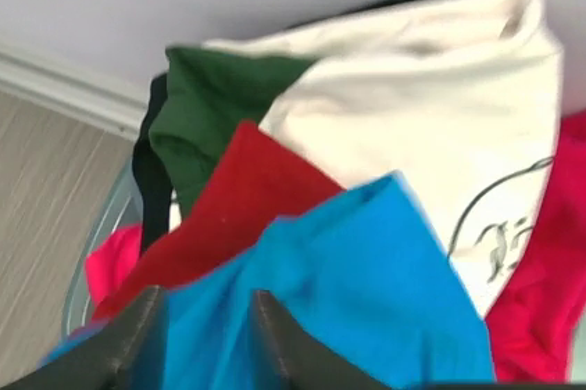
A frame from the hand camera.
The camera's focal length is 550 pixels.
Q: In the image, to move the red t-shirt at pixel (235, 206) to the dark green t-shirt at pixel (214, 88), is the direction down or up?
A: up
Q: The dark green t-shirt at pixel (214, 88) won't move. To reach it, does the magenta t-shirt at pixel (575, 240) go up or down in the image?
A: up
Q: Which way, left or right, should the magenta t-shirt at pixel (575, 240) be dragged across the image to reach the red t-shirt at pixel (235, 206)?
A: left
Q: Across the image, toward the magenta t-shirt at pixel (575, 240), which way does the dark green t-shirt at pixel (214, 88) need to go? Left or right?
A: right
